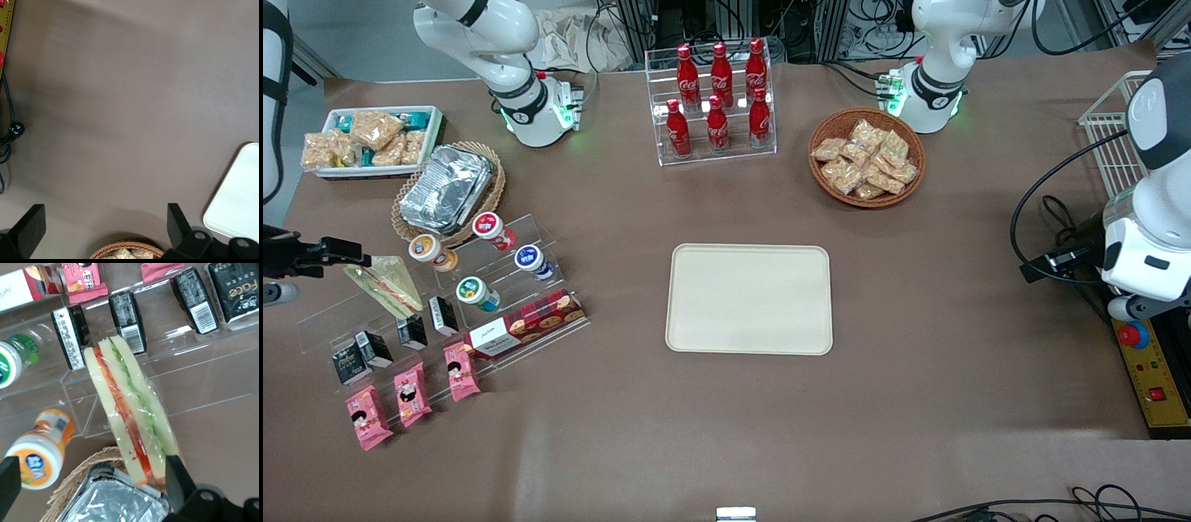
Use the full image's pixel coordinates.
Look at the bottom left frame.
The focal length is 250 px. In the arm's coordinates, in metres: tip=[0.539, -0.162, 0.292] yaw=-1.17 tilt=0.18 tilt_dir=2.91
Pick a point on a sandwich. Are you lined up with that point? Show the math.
Sandwich: at (131, 410)
Going straight down, the gripper lands at: (111, 402)
Error right in the picture ≈ 0.019 m
Error up in the picture ≈ -0.006 m
Picture right, in the arm's axes = (cos(yaw), sin(yaw)) = (cos(-1.17), sin(-1.17)) = (0.390, -0.921)
Picture up, in the arm's axes = (-sin(yaw), cos(yaw)) = (0.921, 0.390)
Move = error right · picture right + error up · picture up = 0.019 · (0.390, -0.921) + (-0.006) · (0.921, 0.390) = (0.002, -0.020) m
Goal = tip + move = (0.539, -0.162) + (0.002, -0.020) = (0.541, -0.182) m
Distance to move = √(0.002² + (-0.020)²) = 0.02010 m
Lined up (within 0.02 m)? 0.02010 ≥ 0.02, so no
